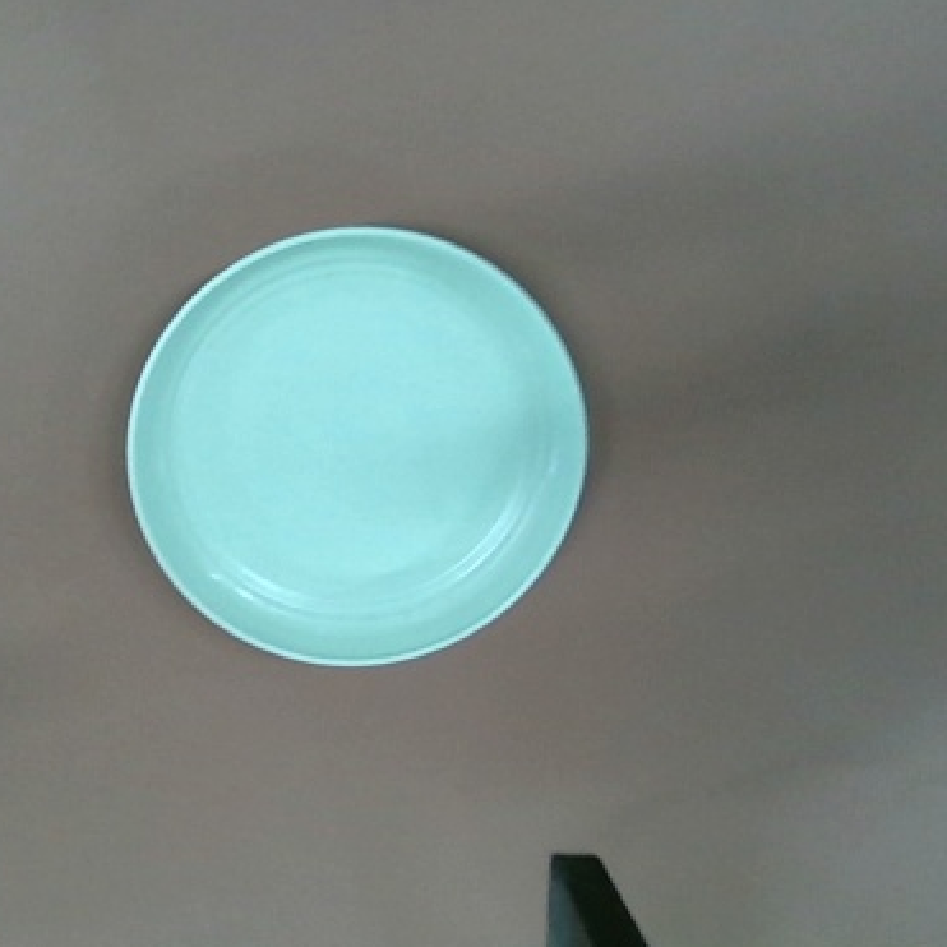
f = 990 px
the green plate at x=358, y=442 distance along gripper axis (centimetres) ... 29.1
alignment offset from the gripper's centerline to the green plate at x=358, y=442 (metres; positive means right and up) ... 0.022, 0.061
